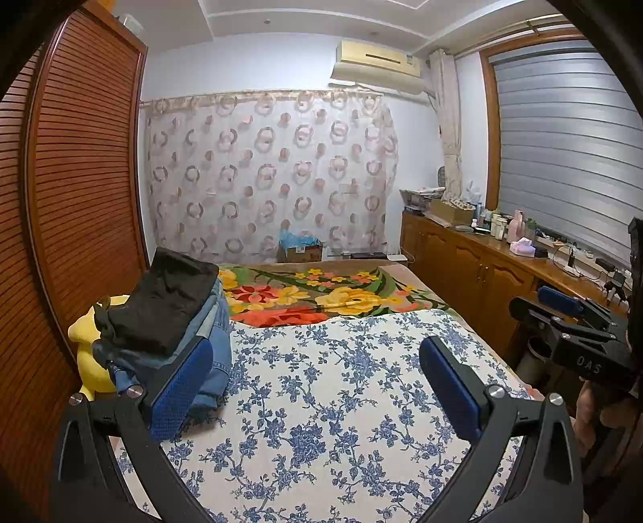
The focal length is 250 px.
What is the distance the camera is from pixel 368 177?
6.758ft

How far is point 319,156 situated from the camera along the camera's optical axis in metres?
1.956

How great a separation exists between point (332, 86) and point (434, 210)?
1392 millimetres

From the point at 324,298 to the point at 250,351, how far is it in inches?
30.58

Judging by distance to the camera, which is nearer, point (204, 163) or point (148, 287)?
point (148, 287)

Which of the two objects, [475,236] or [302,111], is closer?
[475,236]

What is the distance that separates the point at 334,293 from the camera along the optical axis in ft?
4.059

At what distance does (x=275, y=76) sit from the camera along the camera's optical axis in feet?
5.340

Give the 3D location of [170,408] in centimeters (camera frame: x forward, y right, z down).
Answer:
(6.8, -5.1, 4.9)

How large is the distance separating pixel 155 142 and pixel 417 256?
2544 mm

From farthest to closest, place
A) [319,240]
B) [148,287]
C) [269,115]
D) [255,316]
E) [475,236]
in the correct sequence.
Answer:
[319,240] → [269,115] → [475,236] → [255,316] → [148,287]

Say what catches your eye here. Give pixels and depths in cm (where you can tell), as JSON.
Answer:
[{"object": "brown slatted wardrobe", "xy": [72, 201]}, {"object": "yellow cushion", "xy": [88, 354]}, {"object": "bright flowered blanket", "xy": [321, 294], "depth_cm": 122.5}, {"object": "blue-flowered sheet", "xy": [341, 402], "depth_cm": 33.0}]

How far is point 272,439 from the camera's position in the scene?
267 millimetres

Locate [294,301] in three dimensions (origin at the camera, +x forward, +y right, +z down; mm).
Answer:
(1154, -97, 147)

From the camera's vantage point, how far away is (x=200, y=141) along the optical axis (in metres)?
1.718

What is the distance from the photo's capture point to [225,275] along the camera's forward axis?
4.377 ft

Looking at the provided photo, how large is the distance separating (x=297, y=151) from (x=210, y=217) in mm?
926

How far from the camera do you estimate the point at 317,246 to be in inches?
80.12
